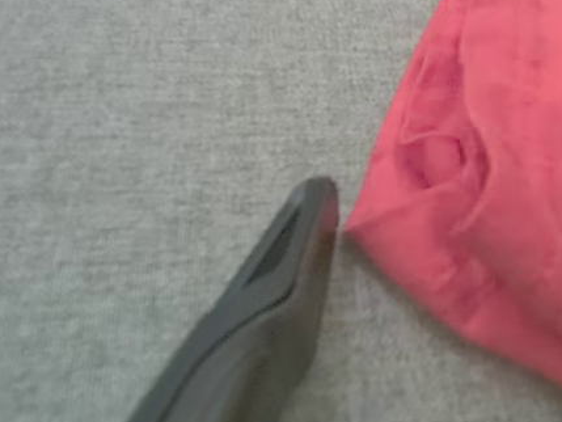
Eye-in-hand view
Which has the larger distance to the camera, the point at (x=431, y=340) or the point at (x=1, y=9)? the point at (x=1, y=9)
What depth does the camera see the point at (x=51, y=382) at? 9.6 cm
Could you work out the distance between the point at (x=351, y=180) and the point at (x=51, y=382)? 5.3 cm
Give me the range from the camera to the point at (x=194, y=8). 14.9 cm
